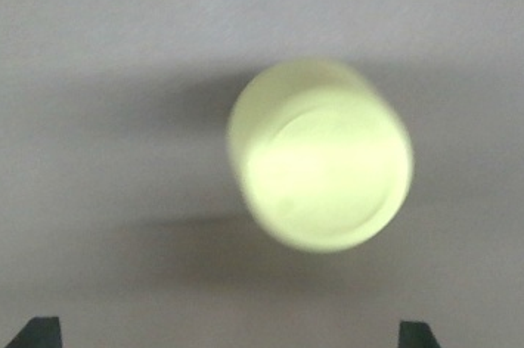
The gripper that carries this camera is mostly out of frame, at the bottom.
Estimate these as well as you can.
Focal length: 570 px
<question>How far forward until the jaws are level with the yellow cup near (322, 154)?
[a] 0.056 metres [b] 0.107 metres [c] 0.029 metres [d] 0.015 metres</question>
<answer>c</answer>
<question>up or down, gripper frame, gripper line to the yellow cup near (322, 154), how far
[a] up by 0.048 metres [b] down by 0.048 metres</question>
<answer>a</answer>
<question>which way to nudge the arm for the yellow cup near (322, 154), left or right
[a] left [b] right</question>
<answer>b</answer>
